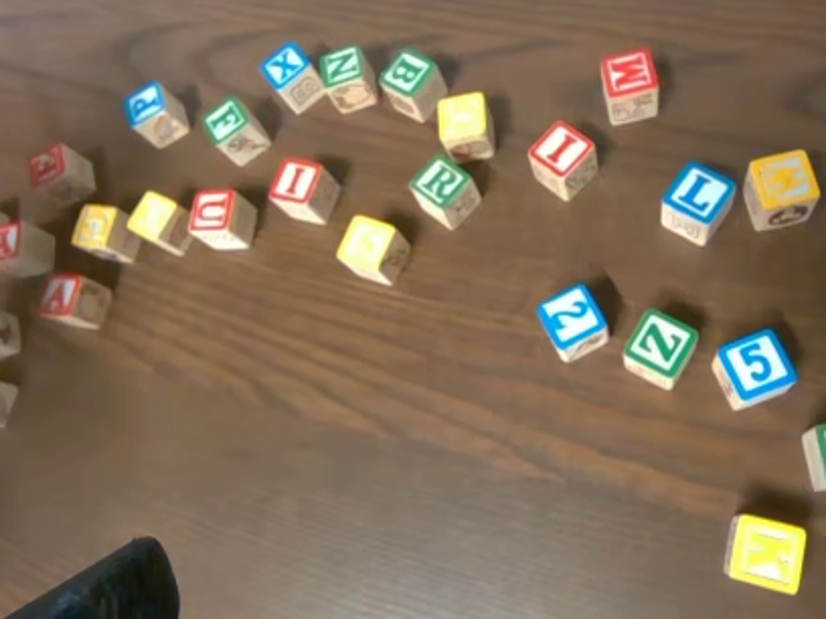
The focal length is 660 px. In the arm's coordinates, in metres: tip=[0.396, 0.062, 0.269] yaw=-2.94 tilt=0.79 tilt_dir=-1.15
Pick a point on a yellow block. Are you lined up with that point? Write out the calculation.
Yellow block: pixel (766, 545)
Spot straight below the gripper: (595, 566)
Offset right in the picture ≈ 0.081 m
Offset up in the picture ≈ 0.009 m
Picture right, in the arm's axes = (cos(yaw), sin(yaw)) = (cos(-2.94), sin(-2.94)) = (-0.980, -0.200)
Picture up, in the arm's axes = (-sin(yaw), cos(yaw)) = (0.200, -0.980)
Move = offset right · picture right + offset up · picture up = 0.081 · (-0.980, -0.200) + 0.009 · (0.200, -0.980) = (-0.078, -0.025) m
New position = tip + move = (0.396, 0.062) + (-0.078, -0.025) = (0.318, 0.037) m
Distance to move = √((-0.078)² + (-0.025)²) = 0.082 m
Lined up (within 0.02 m)? 0.082 ≥ 0.02, so no
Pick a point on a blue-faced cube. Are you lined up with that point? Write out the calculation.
Blue-faced cube: pixel (754, 367)
Spot straight below the gripper: (595, 566)
Offset right in the picture ≈ 0.086 m
Offset up in the picture ≈ 0.095 m
Picture right, in the arm's axes = (cos(yaw), sin(yaw)) = (cos(-2.94), sin(-2.94)) = (-0.980, -0.200)
Picture up, in the arm's axes = (-sin(yaw), cos(yaw)) = (0.200, -0.980)
Move = offset right · picture right + offset up · picture up = 0.086 · (-0.980, -0.200) + 0.095 · (0.200, -0.980) = (-0.065, -0.110) m
New position = tip + move = (0.396, 0.062) + (-0.065, -0.110) = (0.331, -0.048) m
Distance to move = √((-0.065)² + (-0.110)²) = 0.128 m
Lined up (within 0.02 m)? 0.128 ≥ 0.02, so no
